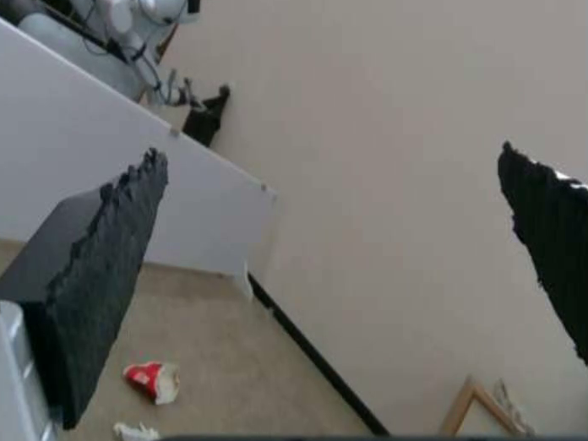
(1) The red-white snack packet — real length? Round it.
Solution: 13 cm
